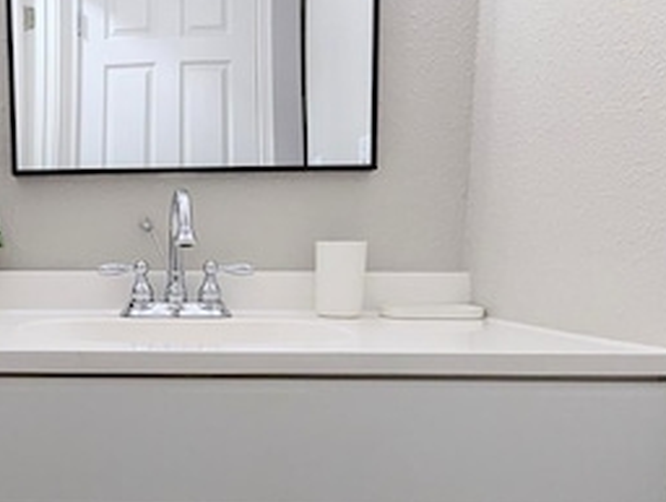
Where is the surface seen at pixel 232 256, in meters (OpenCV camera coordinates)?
(-0.18, 0.01, 1.20)

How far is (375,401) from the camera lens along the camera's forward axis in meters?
0.70

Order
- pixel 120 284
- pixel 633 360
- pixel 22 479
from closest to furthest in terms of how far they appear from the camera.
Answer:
pixel 22 479, pixel 633 360, pixel 120 284

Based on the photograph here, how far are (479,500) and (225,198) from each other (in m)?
0.66

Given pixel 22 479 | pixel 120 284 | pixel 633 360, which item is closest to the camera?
pixel 22 479

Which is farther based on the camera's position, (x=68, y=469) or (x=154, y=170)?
(x=154, y=170)

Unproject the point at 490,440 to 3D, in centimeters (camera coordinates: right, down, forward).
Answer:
(14, 19, 73)

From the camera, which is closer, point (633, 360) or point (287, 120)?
point (633, 360)

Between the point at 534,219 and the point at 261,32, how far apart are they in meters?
0.53

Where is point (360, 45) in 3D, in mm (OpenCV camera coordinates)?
(28, -334, 1235)

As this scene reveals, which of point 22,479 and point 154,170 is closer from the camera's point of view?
point 22,479

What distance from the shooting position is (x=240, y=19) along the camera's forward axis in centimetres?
120

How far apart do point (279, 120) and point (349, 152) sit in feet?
0.42

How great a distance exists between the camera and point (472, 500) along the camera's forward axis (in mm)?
726

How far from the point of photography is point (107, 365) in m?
0.64

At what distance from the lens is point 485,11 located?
1.26 meters

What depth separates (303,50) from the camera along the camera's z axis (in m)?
1.23

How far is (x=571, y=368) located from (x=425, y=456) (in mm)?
159

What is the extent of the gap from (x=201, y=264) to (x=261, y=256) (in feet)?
0.34

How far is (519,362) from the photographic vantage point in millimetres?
730

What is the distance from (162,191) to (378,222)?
0.37m

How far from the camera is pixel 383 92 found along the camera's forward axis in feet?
4.13

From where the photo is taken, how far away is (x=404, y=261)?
4.15 feet
